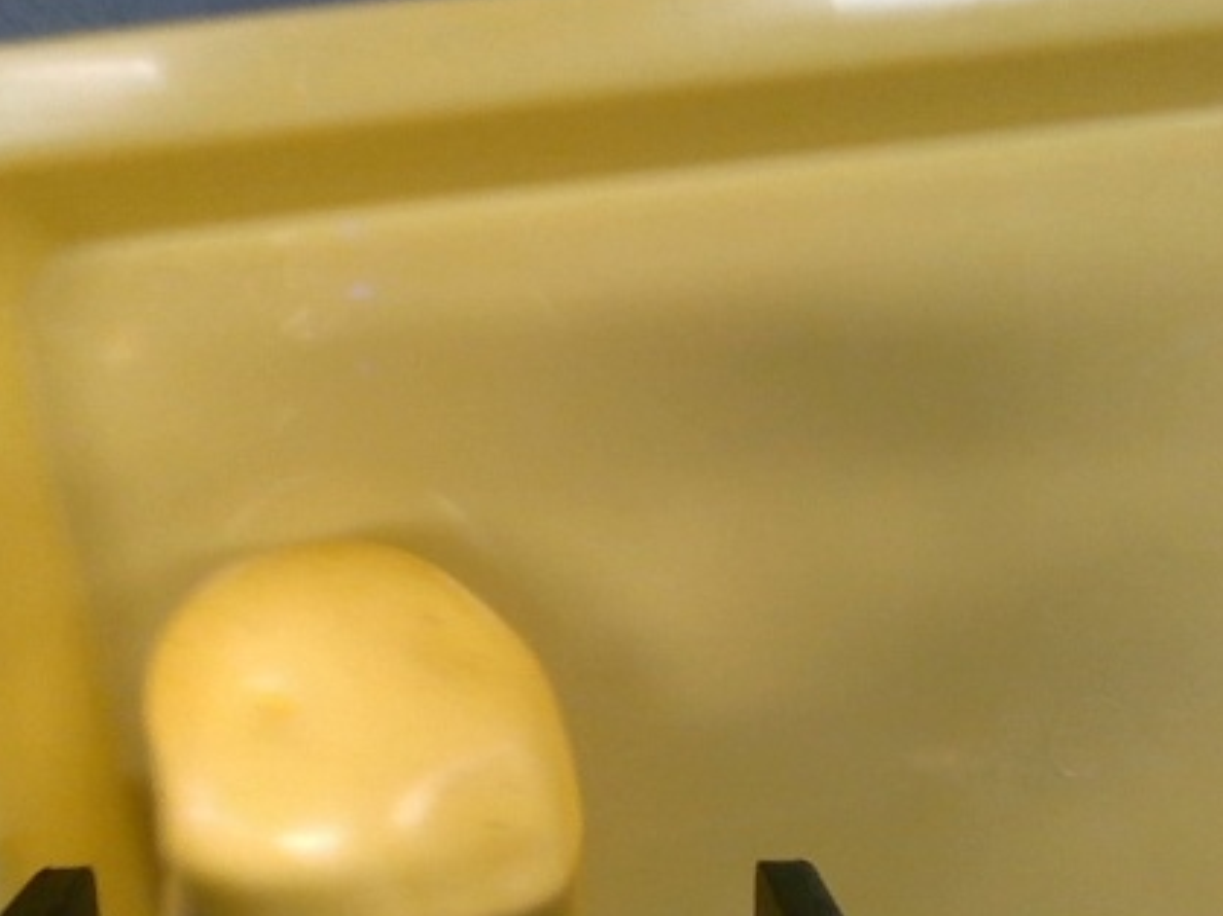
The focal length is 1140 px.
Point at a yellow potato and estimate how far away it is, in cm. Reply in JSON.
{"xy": [363, 789], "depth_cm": 14.7}
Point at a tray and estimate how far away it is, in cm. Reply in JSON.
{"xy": [874, 474], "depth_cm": 19.3}
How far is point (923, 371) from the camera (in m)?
0.190
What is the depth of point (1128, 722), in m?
0.210
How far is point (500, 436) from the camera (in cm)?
18.5
